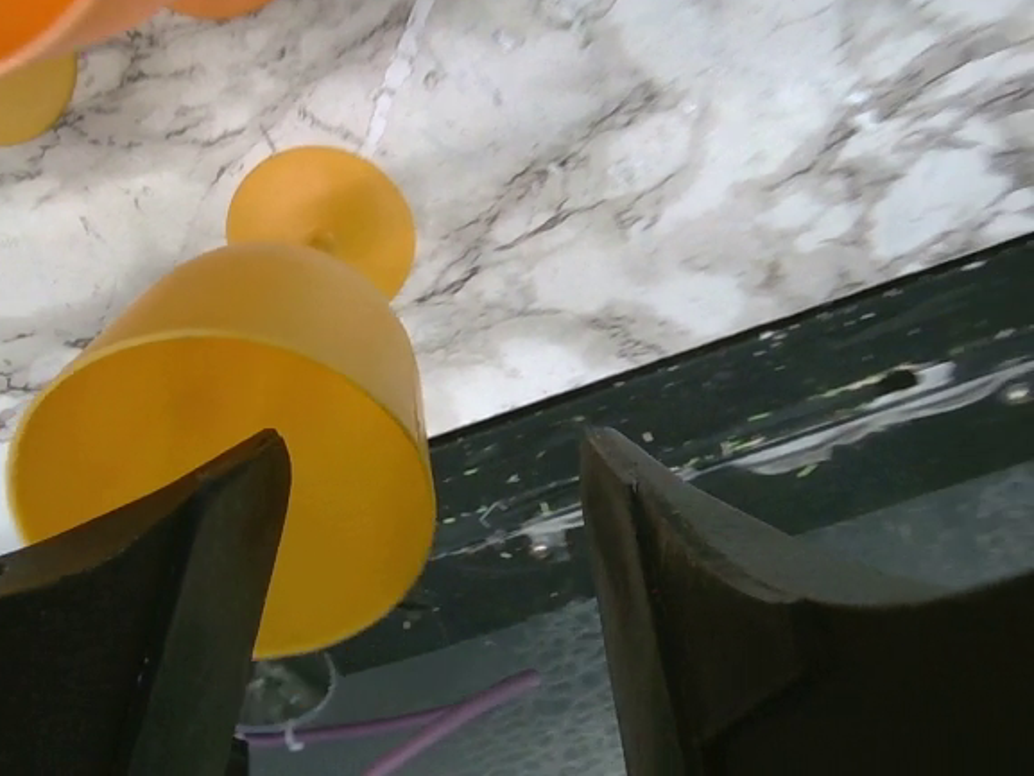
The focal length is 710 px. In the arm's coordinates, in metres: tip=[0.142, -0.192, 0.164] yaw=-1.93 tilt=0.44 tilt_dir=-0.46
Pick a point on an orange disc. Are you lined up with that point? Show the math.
Orange disc: pixel (319, 198)
Spot straight below the gripper: (428, 242)
Offset right in the picture ≈ -0.042 m
Offset up in the picture ≈ 0.020 m
Picture right, in the arm's axes = (cos(yaw), sin(yaw)) = (cos(-1.93), sin(-1.93)) = (-0.352, -0.936)
Picture up, in the arm's axes = (-sin(yaw), cos(yaw)) = (0.936, -0.352)
Move = offset right × picture right + offset up × picture up = -0.042 × (-0.352, -0.936) + 0.020 × (0.936, -0.352) = (0.034, 0.032) m
Target = tip + move = (0.142, -0.192) + (0.034, 0.032) = (0.176, -0.160) m
Length of the move = √(0.034² + 0.032²) = 0.047 m
Lined up (within 0.02 m)? 0.047 ≥ 0.02, so no
